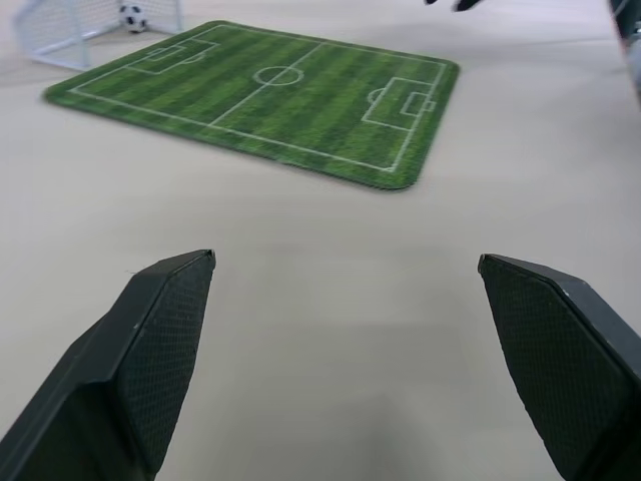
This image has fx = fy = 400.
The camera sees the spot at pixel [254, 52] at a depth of 315mm.
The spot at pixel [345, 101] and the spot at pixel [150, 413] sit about 226mm from each other.
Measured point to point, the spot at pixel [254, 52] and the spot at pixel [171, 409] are 305mm apart.
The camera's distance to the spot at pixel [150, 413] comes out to 64mm.
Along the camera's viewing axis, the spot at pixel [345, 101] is 252mm out.
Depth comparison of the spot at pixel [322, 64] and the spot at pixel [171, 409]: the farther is the spot at pixel [322, 64].
